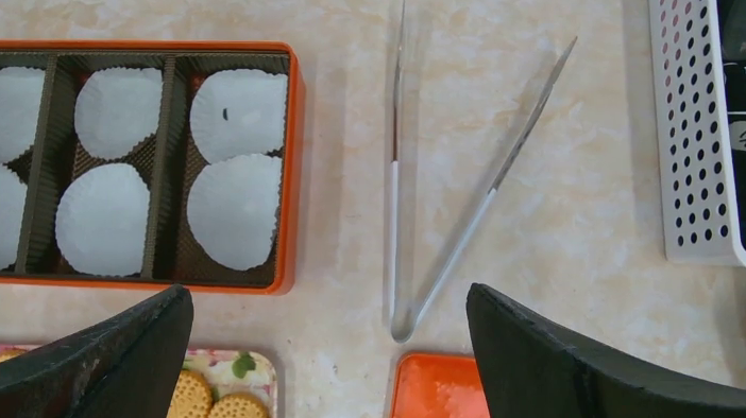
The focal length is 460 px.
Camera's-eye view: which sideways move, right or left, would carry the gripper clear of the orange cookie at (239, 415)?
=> Right
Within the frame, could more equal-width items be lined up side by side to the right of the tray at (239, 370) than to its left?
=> Yes
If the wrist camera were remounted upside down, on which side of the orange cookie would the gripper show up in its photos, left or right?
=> Left
